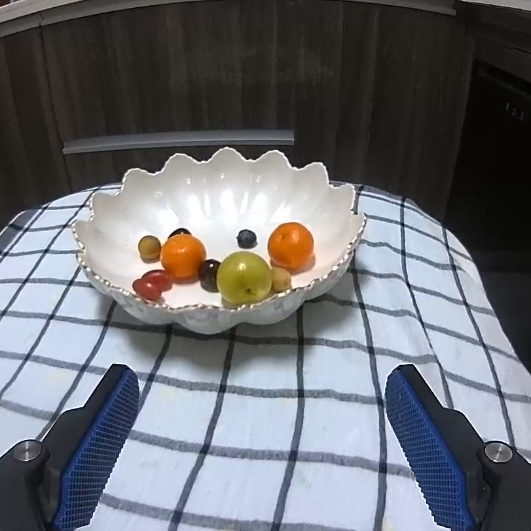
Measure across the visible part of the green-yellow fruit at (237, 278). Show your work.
Actual size ≈ 4.7 cm
Edges: (217, 278), (272, 278)
Apparent size = 272 − 217 = 55 px
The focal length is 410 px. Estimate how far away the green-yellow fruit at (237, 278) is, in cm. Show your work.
Depth = focal length × actual size ÷ apparent size = 410 × 4.7 ÷ 55 = 35.0 cm
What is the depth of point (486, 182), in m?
0.742
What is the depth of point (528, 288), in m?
0.602
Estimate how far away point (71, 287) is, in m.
0.386
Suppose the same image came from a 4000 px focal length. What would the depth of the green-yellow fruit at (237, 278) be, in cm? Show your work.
Depth = focal length × actual size ÷ apparent size = 4000 × 4.7 ÷ 55 = 341.8 cm
